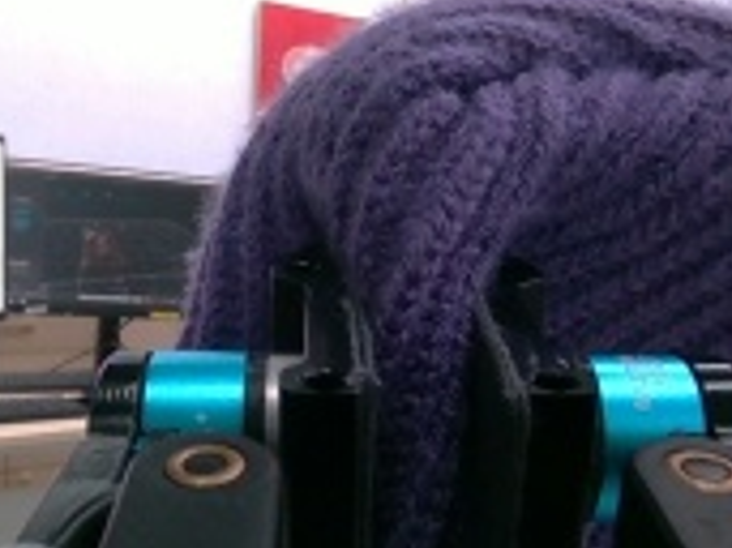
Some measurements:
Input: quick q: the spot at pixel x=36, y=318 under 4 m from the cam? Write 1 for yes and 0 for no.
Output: 1
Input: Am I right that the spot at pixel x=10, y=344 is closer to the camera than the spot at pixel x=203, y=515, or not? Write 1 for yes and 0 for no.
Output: 0
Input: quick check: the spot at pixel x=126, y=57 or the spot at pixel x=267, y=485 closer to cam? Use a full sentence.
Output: Weighing the spot at pixel x=126, y=57 against the spot at pixel x=267, y=485 for camera distance, the nearer is the spot at pixel x=267, y=485.
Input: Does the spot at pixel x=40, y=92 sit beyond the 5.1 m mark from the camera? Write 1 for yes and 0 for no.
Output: 0
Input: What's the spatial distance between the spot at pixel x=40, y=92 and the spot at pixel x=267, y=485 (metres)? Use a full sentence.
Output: The spot at pixel x=40, y=92 and the spot at pixel x=267, y=485 are 3.21 m apart.
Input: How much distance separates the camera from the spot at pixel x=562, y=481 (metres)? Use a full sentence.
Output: The spot at pixel x=562, y=481 has a depth from the camera of 0.08 m.
